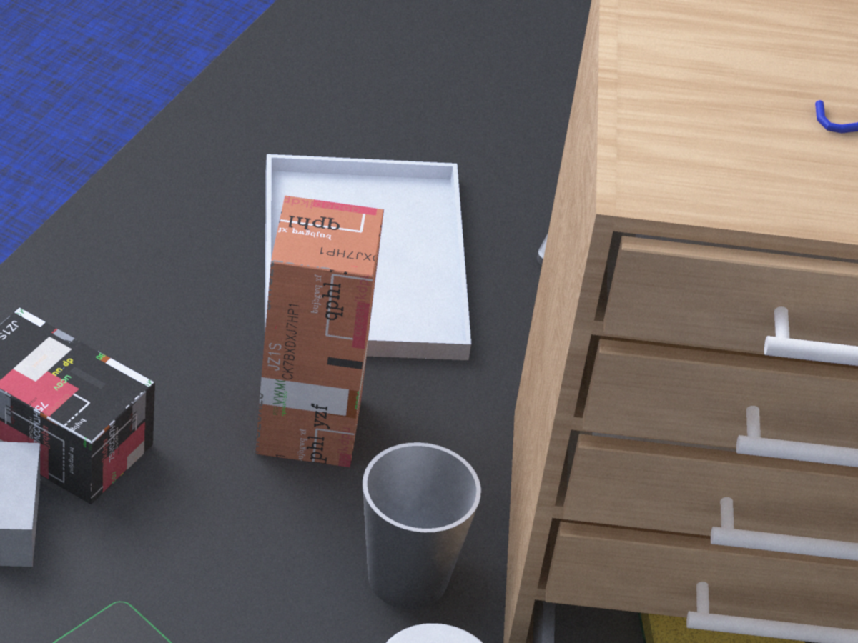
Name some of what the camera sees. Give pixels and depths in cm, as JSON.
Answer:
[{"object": "box", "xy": [71, 406], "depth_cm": 176.2}]

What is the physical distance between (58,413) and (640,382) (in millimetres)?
478

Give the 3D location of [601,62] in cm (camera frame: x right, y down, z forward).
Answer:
(10.7, -16.0, 151.1)

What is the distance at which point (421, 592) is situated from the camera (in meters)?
1.733

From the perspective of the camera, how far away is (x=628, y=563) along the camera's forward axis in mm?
1607

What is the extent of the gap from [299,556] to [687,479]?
350 mm

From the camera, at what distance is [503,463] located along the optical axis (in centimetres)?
185.9

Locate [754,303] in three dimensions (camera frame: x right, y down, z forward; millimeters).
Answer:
(191, -10, 1437)

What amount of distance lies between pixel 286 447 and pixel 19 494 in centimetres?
20.9

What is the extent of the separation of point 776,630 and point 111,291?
63.7 cm

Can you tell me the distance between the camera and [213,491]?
1809 millimetres

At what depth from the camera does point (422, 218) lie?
2.042 m

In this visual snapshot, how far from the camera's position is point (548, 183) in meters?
2.095

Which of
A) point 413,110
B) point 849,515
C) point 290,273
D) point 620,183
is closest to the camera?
point 620,183

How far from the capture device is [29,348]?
1.799 meters

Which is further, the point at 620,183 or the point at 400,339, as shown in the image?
the point at 400,339

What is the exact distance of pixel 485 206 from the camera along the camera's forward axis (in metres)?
2.066

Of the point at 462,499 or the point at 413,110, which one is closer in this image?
the point at 462,499
